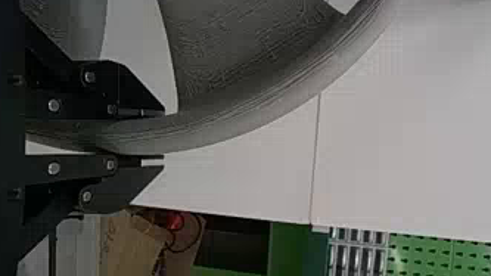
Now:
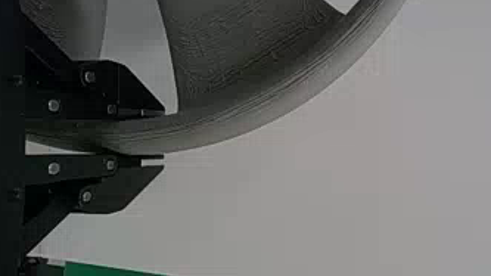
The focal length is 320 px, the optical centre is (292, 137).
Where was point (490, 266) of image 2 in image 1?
out of view
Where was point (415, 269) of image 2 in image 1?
out of view
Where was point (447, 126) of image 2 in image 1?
out of view
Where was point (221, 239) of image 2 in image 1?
[490, 201]
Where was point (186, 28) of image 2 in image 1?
moved
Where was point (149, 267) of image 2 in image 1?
[419, 230]
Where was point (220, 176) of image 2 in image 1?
[488, 142]
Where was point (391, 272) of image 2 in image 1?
out of view
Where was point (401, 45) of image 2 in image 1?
out of view
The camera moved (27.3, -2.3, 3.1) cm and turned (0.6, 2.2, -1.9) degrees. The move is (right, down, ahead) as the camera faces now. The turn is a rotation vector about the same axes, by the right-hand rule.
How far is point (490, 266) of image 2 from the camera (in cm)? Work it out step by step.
Same point in image 1: out of view, so can't triangulate
Depth by eye ≈ 30.6 cm
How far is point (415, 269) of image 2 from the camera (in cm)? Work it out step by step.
Same point in image 1: out of view, so can't triangulate
Depth by eye ≈ 31.1 cm
